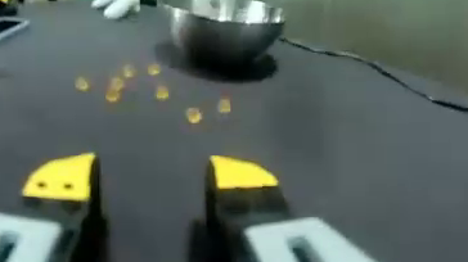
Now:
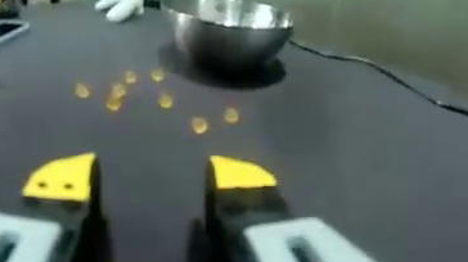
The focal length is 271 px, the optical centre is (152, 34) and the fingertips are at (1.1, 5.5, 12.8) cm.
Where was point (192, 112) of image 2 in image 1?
[187, 104]
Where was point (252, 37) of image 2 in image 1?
[245, 32]
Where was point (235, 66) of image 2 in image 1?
[229, 59]
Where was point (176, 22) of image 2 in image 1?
[172, 18]
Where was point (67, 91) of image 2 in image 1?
[67, 85]
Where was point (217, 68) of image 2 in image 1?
[212, 62]
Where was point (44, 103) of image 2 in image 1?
[45, 96]
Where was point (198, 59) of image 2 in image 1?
[193, 54]
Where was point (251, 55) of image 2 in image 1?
[243, 50]
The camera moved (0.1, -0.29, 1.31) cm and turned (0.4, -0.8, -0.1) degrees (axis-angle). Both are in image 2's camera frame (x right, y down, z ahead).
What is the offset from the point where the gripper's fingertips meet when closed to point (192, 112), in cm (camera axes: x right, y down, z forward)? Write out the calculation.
Same point in image 1: (187, 104)
Lens distortion: small
Corrected for the turn = (187, 104) rotated by (-0.4, 0.8, 0.1) degrees = (191, 106)
Disparity in y = 106 - 112 = -6 px, too small to triangulate
Depth by eye ~ 28.3 cm
Right of the camera ~ 4.4 cm
Down from the camera ~ 8.5 cm
Offset = (right, down, depth) - fingertips = (4.4, 8.5, 28.3) - (1.1, 5.5, 12.8) = (3.3, 3.0, 15.5) cm
Would the fingertips close on that exact spot? no
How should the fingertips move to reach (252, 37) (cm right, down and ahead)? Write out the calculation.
Same point in image 1: (245, 32)
Lens distortion: small
Corrected for the turn = (245, 32) rotated by (-0.4, 0.8, 0.1) degrees = (249, 34)
Disparity in x = 249 - 252 = -3 px, too small to triangulate
Depth by eye ~ 30.1 cm
Right of the camera ~ 11.7 cm
Down from the camera ~ 0.4 cm
Offset = (right, down, depth) - fingertips = (11.7, 0.4, 30.1) - (1.1, 5.5, 12.8) = (10.6, -5.1, 17.3) cm
Would the fingertips close on that exact spot? no
